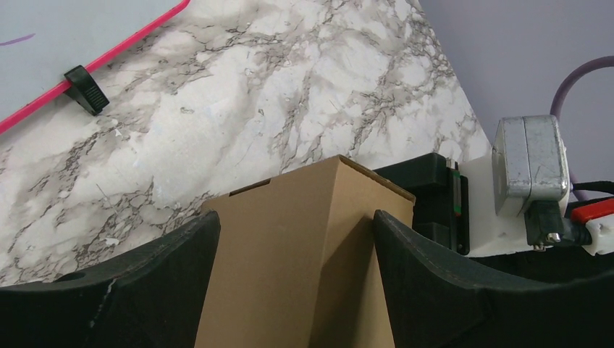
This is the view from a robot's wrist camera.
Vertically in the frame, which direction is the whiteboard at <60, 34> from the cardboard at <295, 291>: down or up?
Up
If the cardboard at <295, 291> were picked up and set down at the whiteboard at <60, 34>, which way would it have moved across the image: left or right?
Left
